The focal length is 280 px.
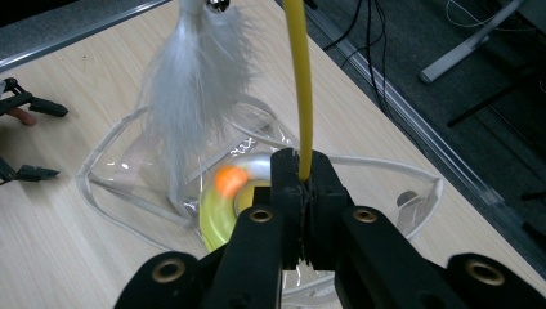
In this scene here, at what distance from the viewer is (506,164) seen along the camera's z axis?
1258 mm

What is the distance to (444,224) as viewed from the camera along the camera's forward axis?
0.434 metres

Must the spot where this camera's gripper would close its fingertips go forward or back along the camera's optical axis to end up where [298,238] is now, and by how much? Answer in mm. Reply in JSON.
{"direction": "back", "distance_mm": 27}

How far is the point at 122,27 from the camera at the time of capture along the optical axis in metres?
0.479

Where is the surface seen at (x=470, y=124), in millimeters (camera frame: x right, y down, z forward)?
(932, -141, 1308)

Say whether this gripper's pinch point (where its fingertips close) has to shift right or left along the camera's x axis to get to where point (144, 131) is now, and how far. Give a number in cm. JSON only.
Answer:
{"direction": "left", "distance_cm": 16.0}

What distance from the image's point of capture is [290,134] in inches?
17.71

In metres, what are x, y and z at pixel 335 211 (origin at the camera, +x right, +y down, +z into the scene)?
(0.018, 0.016, 0.079)

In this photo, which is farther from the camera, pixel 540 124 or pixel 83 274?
pixel 540 124

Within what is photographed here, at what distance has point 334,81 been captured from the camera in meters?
0.503

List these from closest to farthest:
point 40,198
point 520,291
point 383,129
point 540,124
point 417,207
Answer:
point 520,291
point 417,207
point 40,198
point 383,129
point 540,124

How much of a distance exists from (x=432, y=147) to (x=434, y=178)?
46.27 inches

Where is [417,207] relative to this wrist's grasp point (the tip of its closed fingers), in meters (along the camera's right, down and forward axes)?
(0.118, 0.040, 0.130)

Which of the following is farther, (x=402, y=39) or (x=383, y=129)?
(x=402, y=39)

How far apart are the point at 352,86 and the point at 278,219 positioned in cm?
47.5

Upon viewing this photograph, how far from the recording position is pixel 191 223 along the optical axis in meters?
0.370

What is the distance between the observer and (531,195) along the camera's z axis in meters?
1.181

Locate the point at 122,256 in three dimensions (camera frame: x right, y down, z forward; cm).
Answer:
(-19.4, 13.3, 36.1)

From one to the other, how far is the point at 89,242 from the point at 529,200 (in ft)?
5.246

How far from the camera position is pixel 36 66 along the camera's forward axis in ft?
1.431

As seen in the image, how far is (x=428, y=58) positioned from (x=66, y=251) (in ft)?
5.310

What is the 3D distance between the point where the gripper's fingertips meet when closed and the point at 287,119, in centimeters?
35.4

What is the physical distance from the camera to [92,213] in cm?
37.5

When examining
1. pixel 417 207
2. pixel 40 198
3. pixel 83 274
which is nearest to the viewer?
pixel 417 207

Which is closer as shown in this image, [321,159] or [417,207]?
[321,159]

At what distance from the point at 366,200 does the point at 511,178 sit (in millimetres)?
1226

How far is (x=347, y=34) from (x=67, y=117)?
1323 millimetres
